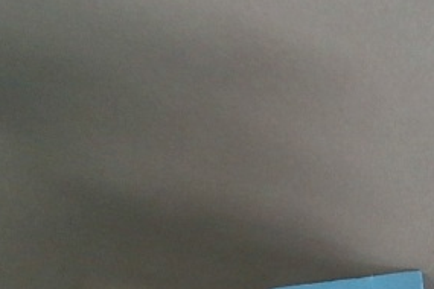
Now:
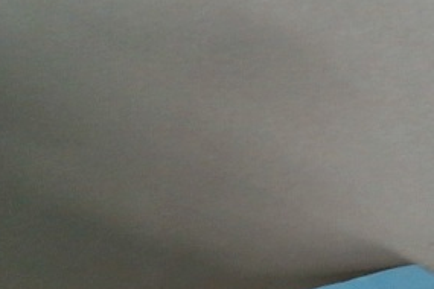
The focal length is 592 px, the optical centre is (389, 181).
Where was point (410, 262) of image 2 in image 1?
[412, 267]
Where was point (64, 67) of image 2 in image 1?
[134, 112]
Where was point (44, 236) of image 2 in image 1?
[119, 248]
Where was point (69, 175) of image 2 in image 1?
[138, 198]
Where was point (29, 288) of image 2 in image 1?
out of view
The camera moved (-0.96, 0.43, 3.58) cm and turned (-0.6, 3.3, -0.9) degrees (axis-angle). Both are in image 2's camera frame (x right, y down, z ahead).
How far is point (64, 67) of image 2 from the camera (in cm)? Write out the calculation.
In image 1: (134, 112)
Lens distortion: small
Corrected for the turn = (134, 112) rotated by (0.6, -3.3, 0.9) degrees = (93, 99)
Shift in y = 99 - 67 = 32 px
Pixels from centre = 99 - 181 = -82 px
Depth = (focal length * move down - pixels from centre * move ahead) / shift = (592 * 0.43 - (-82) * 3.58) / 32 = (254.56 - (-293.56)) / 32 = 548.12 / 32 = 17.1 cm
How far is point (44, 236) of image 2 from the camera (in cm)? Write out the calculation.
In image 1: (119, 248)
Lens distortion: small
Corrected for the turn = (119, 248) rotated by (0.6, -3.3, 0.9) degrees = (76, 239)
Shift in x = 76 - 44 = 32 px
Pixels from centre = 76 - 389 = -313 px
Depth = (focal length * move right - pixels from centre * move ahead) / shift = (592 * (-0.96) - (-313) * 3.58) / 32 = (-568.32 - (-1120.54)) / 32 = 552.22 / 32 = 17.3 cm
